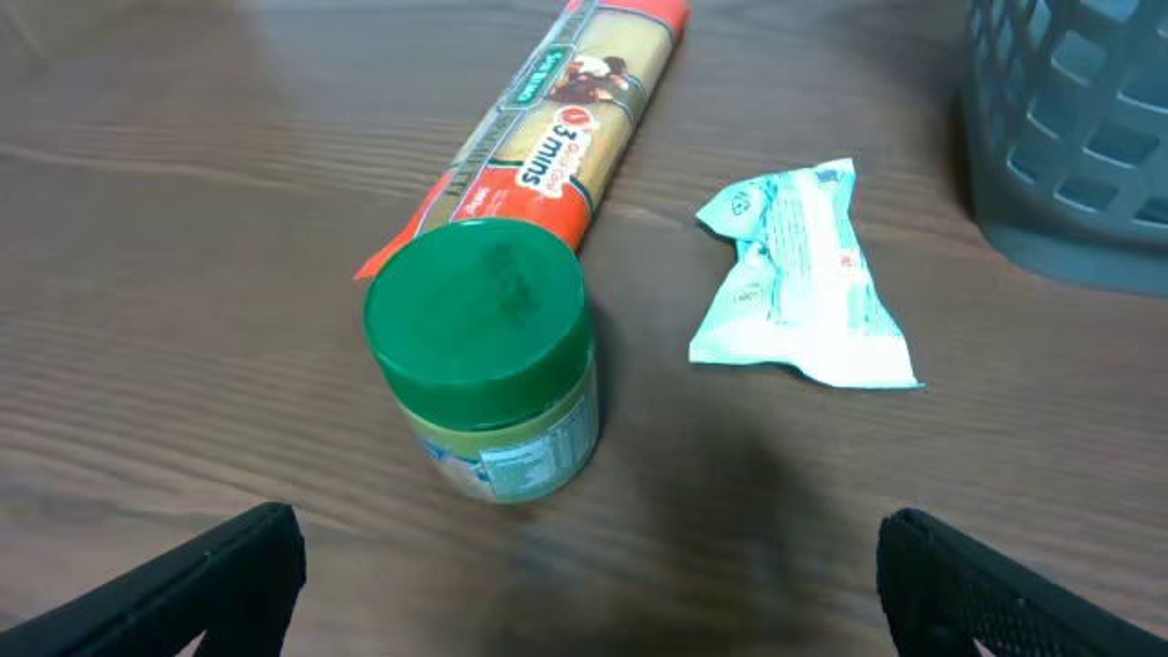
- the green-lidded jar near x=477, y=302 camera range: 17 centimeters
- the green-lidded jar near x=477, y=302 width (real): 6 centimeters
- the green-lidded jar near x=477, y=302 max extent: 10 centimeters
